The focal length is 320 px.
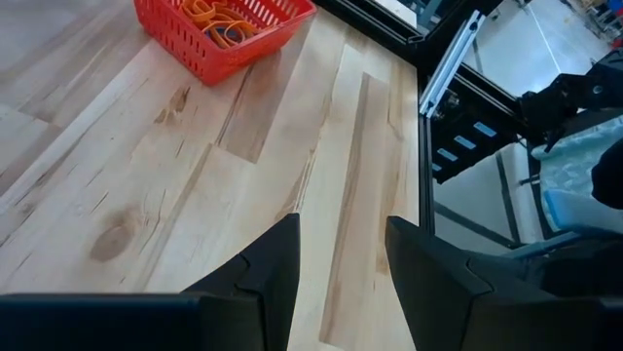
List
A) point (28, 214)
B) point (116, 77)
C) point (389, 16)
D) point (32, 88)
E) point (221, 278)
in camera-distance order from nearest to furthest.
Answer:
point (221, 278) < point (28, 214) < point (32, 88) < point (116, 77) < point (389, 16)

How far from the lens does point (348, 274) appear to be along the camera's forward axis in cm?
26.8

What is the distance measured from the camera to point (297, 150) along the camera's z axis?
0.308 metres

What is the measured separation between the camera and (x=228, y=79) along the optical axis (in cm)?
31.1

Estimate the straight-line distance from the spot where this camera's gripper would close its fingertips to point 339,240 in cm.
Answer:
17.5

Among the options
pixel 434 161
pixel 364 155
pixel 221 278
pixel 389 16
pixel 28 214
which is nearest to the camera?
pixel 221 278

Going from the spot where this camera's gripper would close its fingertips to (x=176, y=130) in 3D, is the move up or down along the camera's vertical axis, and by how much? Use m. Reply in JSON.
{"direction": "up", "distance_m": 0.059}

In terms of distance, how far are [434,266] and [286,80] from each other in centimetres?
31.2

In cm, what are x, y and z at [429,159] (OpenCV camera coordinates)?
(15.0, -2.5, 40.6)

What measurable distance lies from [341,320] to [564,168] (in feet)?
8.553

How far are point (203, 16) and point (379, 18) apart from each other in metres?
0.314

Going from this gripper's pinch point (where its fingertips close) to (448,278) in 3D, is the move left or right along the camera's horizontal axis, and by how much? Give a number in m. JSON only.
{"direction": "right", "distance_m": 0.018}

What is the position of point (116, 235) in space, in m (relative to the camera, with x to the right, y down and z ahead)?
(-0.128, 0.037, 0.203)

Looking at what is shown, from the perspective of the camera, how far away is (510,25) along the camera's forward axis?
11.298 feet

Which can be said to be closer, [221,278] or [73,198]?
[221,278]

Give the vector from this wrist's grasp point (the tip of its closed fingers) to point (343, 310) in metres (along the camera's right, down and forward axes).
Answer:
(0.014, 0.086, 0.141)

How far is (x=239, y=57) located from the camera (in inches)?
11.17

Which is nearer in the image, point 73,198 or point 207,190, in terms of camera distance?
point 73,198

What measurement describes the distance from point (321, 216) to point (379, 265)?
6.9cm

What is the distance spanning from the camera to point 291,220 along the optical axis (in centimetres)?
10.0

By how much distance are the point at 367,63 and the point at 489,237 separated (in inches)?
67.75

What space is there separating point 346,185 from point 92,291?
0.712 ft

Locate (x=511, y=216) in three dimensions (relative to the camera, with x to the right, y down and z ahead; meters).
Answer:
(1.278, 0.246, 2.019)

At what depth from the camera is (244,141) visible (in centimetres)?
28.5

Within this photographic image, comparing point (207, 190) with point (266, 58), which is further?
point (266, 58)

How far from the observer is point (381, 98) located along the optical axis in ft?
1.374

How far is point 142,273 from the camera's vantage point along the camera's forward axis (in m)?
0.200
